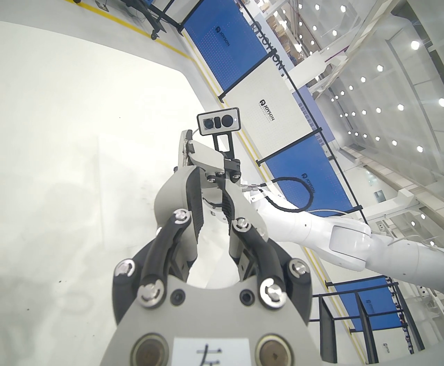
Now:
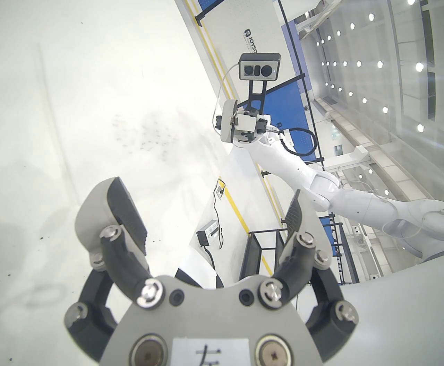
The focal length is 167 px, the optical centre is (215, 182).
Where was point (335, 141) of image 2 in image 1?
[374, 186]
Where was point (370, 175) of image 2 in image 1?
[424, 221]
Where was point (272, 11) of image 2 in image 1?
[282, 83]
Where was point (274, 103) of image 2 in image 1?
[297, 156]
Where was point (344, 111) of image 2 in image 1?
[375, 155]
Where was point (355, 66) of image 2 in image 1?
[375, 113]
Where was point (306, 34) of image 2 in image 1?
[320, 94]
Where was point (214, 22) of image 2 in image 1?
[234, 98]
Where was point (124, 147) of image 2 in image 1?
[147, 205]
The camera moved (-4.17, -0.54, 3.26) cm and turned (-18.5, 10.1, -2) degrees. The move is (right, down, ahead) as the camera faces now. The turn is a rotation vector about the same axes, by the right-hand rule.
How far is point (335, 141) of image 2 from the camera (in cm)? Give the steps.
Same point in image 1: (374, 186)
Lens distortion: too large to triangulate
Depth ≈ 543.7 cm
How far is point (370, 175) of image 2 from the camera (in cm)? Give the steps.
Same point in image 1: (424, 221)
Lens distortion: too large to triangulate
Depth ≈ 484.3 cm
